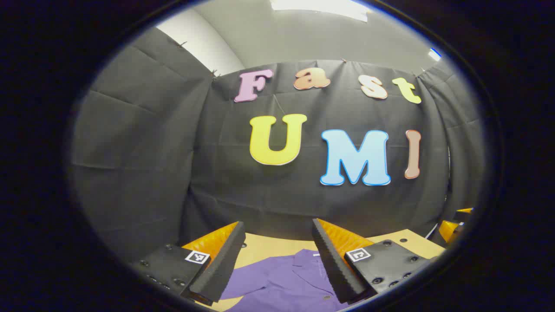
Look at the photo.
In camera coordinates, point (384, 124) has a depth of 61.9 cm.
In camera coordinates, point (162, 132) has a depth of 76.3 cm.
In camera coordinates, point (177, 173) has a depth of 89.0 cm.
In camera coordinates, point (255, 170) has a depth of 82.0 cm.
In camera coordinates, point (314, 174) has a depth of 70.9 cm.
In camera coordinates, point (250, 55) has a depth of 221.9 cm.
